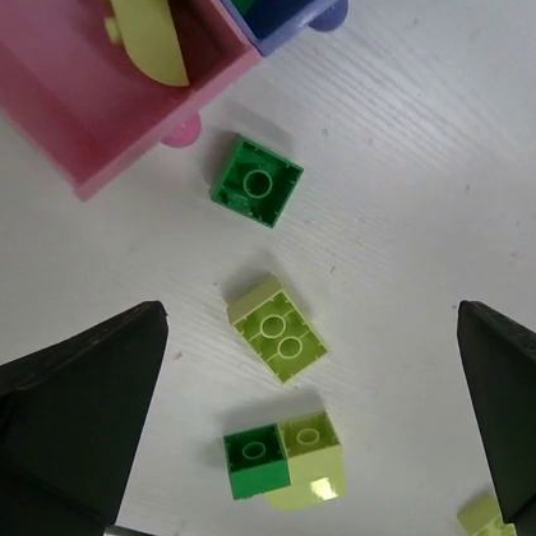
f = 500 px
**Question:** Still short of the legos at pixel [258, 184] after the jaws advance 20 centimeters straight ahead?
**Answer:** No

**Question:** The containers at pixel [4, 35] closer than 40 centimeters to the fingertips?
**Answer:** Yes

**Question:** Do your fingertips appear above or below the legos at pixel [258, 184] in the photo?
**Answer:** Below

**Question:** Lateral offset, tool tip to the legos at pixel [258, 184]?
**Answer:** 2.6 centimeters left

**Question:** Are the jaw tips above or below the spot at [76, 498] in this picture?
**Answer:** Above

